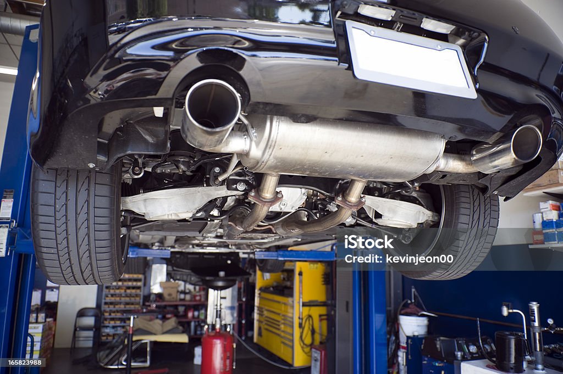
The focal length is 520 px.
<question>What distance is the blank white license plate from the camera at? Reply in plain English.</question>
<answer>1.4 meters.</answer>
<question>The blank white license plate length? Reply in plain English.</question>
<answer>I'd put the blank white license plate at 0.3 meters.</answer>
<question>What would you say the width of the rear tire seen at (78, 225) is? Reply in plain English.</question>
<answer>I'd put it at 0.3 meters.</answer>
<question>How far does the exhaust pipe seen at (338, 144) extend at its longest? Reply in plain English.</question>
<answer>Roughly 1.0 meters.</answer>
<question>Say which is nearer to the lens: the rear tire seen at (78, 225) or the exhaust pipe seen at (338, 144). Reply in plain English.</question>
<answer>Closer: the exhaust pipe</answer>
